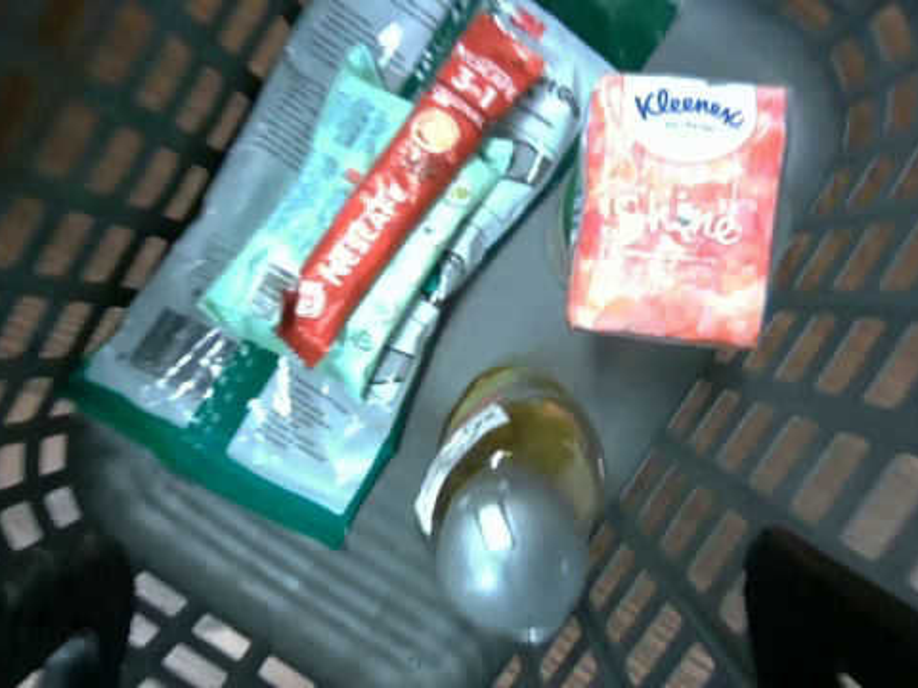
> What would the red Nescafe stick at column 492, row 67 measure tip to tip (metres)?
About 0.153 m, I think.
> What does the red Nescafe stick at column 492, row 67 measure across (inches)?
Something like 1.0 in.
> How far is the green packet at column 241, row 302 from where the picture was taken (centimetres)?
I'd say 26.0 cm.
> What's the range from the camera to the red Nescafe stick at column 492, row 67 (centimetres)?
It's 24.8 cm away.
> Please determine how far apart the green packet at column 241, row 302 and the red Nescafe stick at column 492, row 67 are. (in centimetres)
Around 14.0 cm.
